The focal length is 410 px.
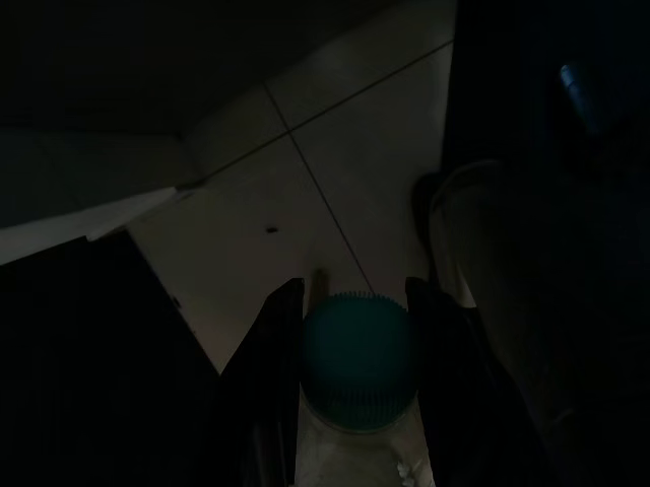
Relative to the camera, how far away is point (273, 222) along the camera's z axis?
60.7cm

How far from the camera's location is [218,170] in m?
0.591

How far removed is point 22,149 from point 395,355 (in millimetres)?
339

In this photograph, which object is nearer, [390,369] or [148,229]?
[390,369]

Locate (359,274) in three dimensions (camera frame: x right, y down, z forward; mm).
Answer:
(53, 47, 621)

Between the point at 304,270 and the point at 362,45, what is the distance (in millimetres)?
327

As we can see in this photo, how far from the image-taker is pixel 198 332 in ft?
2.157

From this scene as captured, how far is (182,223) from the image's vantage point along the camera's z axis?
61.3cm

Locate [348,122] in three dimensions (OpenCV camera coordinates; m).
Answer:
(0.034, -0.169, 0.566)

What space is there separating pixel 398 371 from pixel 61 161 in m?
0.358

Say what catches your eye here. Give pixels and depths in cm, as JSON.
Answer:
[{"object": "ribbed teal cap", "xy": [361, 355], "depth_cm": 8.4}]

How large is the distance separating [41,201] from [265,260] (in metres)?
0.348

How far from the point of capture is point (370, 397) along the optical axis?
8.1cm

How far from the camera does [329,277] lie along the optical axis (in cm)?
62.4

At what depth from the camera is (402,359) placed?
84mm

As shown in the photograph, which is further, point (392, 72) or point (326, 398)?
point (392, 72)

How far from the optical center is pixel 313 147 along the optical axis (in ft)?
1.893
